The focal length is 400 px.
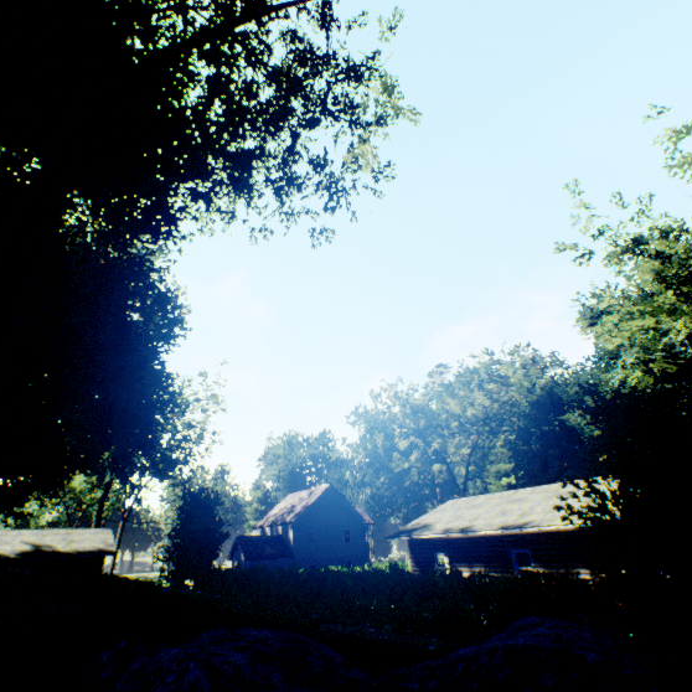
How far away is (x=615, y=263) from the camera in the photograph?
82.8 feet

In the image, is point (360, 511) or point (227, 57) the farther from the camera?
point (360, 511)

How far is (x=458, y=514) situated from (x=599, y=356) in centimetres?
4990

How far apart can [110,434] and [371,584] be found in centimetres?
2365

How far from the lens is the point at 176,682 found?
8.98 ft

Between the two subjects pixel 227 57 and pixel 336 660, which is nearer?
pixel 336 660

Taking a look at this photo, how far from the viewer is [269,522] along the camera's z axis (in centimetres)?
5006

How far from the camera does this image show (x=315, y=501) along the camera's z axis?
1867 inches

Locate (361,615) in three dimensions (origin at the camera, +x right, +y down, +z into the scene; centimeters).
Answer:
(52, 923, 1335)

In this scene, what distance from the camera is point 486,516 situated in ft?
69.3

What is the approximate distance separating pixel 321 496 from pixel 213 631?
1877 inches

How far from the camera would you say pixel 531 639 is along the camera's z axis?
3897 mm

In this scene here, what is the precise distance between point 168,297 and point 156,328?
2.20 meters

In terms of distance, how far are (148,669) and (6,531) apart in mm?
41801

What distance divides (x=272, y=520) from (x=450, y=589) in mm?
44742

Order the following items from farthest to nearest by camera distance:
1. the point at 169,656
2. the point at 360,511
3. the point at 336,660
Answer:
the point at 360,511
the point at 336,660
the point at 169,656

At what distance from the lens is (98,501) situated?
43.8m

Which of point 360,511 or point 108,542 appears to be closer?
point 108,542

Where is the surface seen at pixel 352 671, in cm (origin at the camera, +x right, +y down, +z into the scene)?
(7, 336, 401)

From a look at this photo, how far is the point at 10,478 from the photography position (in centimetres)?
2819

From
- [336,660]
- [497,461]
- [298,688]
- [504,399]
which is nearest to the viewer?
[298,688]

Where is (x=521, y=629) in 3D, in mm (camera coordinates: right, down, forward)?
(2132, 3450, 4777)

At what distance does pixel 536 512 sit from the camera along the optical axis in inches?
742
